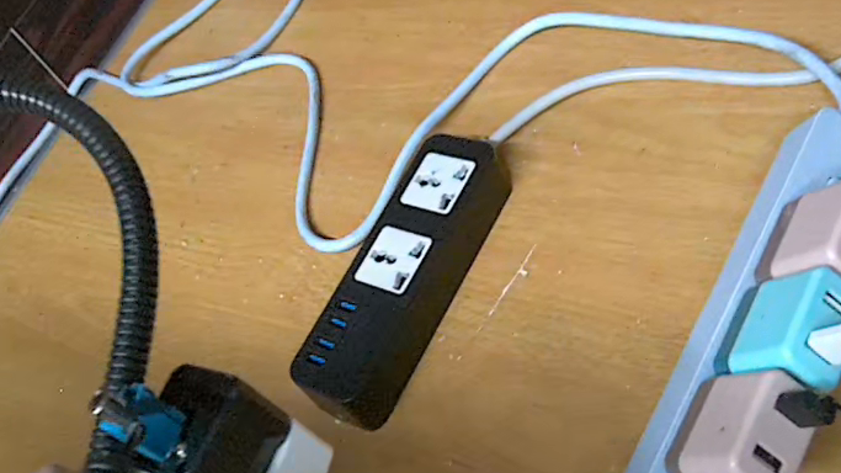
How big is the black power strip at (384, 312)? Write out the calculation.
Physical size ≈ 16.1 cm
Opposite edges: (328, 410), (484, 142)
Apparent size = √((484 - 328)² + (410 - 142)²) = 310 px
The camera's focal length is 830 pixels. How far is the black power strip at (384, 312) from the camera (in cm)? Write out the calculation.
Distance = focal length · physical size / apparent size = 830 · 16.1 / 310 = 43.1 cm
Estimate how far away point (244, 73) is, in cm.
62.1
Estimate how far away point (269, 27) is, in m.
0.639
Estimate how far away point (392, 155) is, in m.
0.523
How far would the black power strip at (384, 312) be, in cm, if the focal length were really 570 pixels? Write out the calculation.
Distance = focal length · physical size / apparent size = 570 · 16.1 / 310 = 29.6 cm
